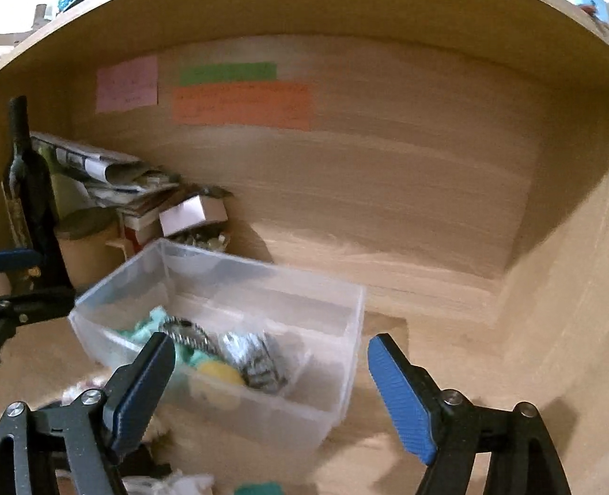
By my estimate, the dark wine bottle @ (32, 205) is 0.24 meters from the camera.
The actual distance between the dark wine bottle @ (32, 205) and the spot at pixel (227, 280) is close to 0.28 meters.
The spot at pixel (376, 449) has a depth from the camera of 0.21 meters.
The picture puts the spot at pixel (328, 40) at a depth of 0.29 meters.
Looking through the camera, the spot at pixel (229, 213) is about 0.43 meters away.
The camera sees the spot at pixel (212, 490) at a depth of 0.16 meters.
